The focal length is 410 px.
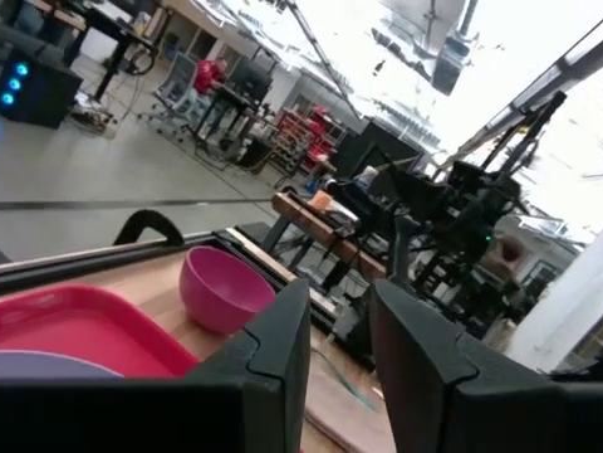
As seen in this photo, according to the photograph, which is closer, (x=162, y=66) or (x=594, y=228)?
(x=594, y=228)

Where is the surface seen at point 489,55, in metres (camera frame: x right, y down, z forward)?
(1.937, -1.755, 4.152)

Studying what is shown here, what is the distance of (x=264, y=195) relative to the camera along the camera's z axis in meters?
5.437

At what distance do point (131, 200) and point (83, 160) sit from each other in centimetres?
57.2

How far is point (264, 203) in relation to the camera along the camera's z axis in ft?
17.042

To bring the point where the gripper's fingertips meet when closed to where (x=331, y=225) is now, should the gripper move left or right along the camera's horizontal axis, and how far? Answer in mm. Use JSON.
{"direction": "right", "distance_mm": 129}

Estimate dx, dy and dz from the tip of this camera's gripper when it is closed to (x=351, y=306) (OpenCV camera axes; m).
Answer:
(0.099, 0.157, 0.793)

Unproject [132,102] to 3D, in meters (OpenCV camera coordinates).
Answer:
(-2.125, -1.557, 5.146)

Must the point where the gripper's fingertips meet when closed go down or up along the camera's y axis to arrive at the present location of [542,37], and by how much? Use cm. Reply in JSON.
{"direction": "up", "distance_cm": 158.9}

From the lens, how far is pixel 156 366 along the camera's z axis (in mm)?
460

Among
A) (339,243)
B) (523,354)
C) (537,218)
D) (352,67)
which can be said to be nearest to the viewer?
(339,243)

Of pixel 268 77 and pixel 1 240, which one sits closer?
pixel 1 240

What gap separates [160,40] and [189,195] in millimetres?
2570

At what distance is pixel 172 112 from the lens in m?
5.454

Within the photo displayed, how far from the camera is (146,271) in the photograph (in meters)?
0.627

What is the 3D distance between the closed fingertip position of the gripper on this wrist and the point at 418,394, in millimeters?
40

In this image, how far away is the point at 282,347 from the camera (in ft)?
0.226

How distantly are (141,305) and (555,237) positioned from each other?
4.922 m

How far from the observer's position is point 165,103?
545.0 cm

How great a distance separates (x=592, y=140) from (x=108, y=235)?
470.6 cm

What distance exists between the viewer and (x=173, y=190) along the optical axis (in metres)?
3.865

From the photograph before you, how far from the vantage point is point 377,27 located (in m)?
5.021

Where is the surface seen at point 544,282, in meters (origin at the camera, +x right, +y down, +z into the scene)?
(2.647, 0.609, 4.354)

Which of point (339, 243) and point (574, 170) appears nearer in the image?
point (339, 243)

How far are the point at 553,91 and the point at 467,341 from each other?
3.165 metres

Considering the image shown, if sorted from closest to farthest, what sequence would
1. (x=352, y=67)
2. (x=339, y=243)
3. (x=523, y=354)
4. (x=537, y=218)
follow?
(x=339, y=243) → (x=523, y=354) → (x=537, y=218) → (x=352, y=67)

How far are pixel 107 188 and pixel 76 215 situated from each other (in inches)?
25.45
